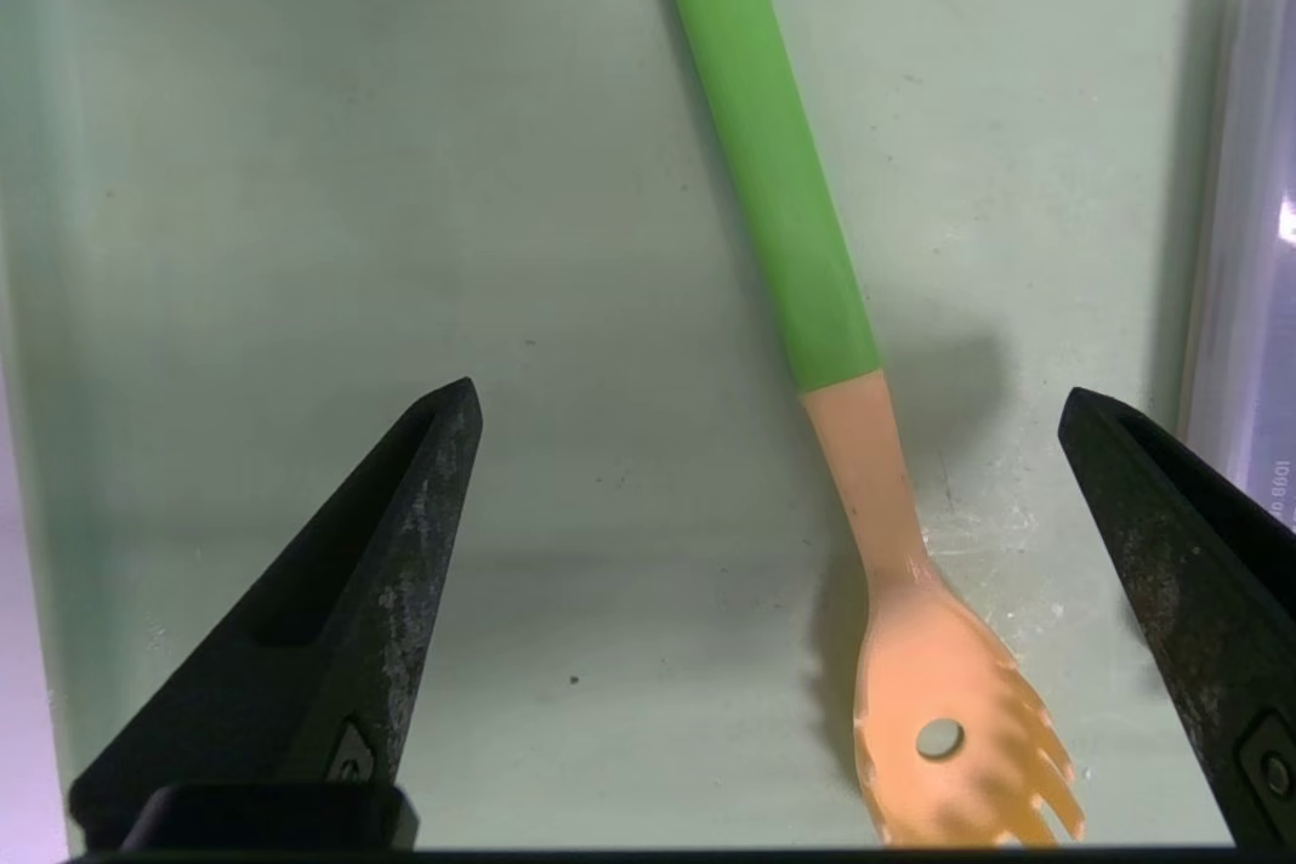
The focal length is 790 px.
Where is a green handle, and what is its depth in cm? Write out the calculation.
Location: (754, 49)
Endpoints: (738, 192), (819, 167)
Size in the image = sqrt((819 - 738)^2 + (192 - 167)^2) = 85 px
Real size: about 1.4 cm
Distance from the camera = focal length * real size / size in the image = 790 * 1.4 / 85 = 13.0 cm
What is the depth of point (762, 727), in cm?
15.3
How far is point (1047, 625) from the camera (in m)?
0.151
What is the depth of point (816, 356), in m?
0.129
